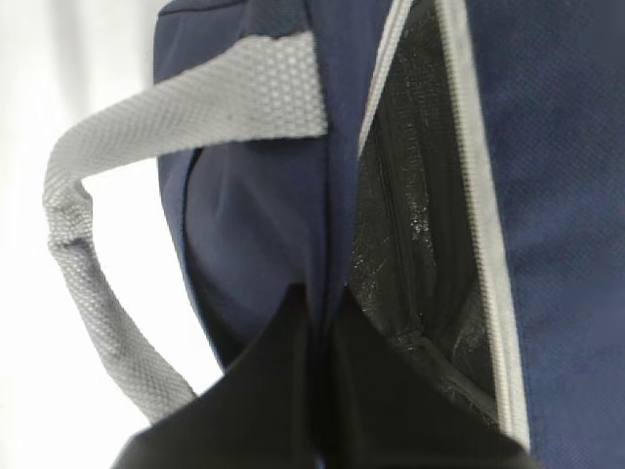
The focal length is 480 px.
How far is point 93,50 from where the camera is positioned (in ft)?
0.987

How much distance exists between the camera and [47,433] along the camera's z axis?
1.075ft

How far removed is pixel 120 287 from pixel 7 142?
11.4cm

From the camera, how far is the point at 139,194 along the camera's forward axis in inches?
12.61

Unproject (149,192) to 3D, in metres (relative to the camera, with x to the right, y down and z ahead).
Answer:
(-0.109, -0.017, 0.321)

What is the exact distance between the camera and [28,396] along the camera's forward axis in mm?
322

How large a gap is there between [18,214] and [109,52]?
4.63 inches

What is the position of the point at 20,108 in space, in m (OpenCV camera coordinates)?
(-0.180, -0.068, 0.299)

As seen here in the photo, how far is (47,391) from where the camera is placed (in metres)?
0.324

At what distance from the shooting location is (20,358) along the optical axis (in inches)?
12.54

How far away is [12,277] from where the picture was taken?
31.1 centimetres

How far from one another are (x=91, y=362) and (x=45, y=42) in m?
0.208

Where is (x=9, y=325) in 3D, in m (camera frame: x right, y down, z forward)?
(-0.197, 0.070, 0.315)

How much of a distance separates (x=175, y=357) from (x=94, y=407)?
0.205ft

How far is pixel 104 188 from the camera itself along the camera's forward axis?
317 millimetres

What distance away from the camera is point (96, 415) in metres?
0.332

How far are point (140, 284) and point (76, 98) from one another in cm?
12.6

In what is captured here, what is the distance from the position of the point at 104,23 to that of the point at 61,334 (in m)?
0.202
